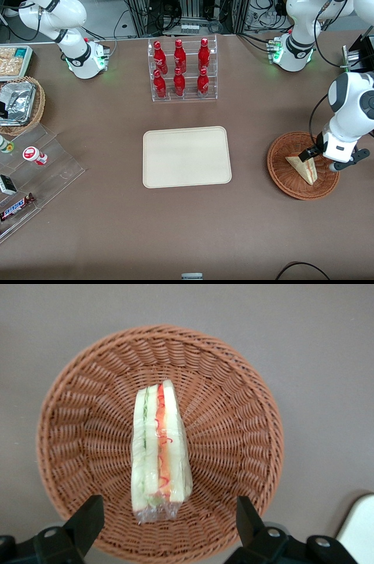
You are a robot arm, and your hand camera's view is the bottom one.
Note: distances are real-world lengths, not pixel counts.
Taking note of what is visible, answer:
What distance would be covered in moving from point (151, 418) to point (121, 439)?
87 mm

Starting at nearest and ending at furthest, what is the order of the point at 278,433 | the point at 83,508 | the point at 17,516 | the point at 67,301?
the point at 83,508
the point at 278,433
the point at 67,301
the point at 17,516

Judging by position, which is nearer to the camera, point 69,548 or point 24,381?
point 69,548

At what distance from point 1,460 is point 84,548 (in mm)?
294

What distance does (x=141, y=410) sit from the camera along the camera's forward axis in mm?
249

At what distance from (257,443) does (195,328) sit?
0.172 m

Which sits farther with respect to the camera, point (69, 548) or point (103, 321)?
point (103, 321)

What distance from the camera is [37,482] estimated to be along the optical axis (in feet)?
1.073

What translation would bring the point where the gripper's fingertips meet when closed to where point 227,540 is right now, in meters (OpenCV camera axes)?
(0.061, 0.089, 0.118)

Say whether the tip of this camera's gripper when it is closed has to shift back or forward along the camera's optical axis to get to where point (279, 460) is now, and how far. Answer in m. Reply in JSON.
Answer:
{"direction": "forward", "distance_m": 0.103}

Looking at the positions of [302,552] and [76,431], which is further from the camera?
[76,431]

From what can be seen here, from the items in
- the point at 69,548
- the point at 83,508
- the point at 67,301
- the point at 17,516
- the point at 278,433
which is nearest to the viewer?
the point at 69,548

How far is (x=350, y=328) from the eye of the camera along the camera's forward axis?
30.5 cm

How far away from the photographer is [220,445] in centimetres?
30.7

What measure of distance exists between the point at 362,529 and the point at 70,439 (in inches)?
17.38

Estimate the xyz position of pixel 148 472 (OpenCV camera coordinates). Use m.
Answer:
(-0.036, 0.041, 0.205)

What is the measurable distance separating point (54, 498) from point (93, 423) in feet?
0.338

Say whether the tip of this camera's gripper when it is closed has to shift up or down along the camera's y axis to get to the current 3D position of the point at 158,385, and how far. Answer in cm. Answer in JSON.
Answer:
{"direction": "up", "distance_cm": 10.2}

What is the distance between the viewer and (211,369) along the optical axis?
0.923 ft

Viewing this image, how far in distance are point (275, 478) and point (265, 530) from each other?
0.176 metres

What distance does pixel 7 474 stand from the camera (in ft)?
1.066

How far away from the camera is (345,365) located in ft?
1.020

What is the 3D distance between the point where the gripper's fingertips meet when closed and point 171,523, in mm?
177

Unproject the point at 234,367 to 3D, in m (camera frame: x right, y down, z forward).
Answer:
(0.051, -0.067, 0.252)

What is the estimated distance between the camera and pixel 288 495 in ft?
1.099

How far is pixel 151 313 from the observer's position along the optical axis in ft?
0.980

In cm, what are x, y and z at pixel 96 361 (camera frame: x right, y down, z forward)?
(-10.7, -7.6, 26.0)
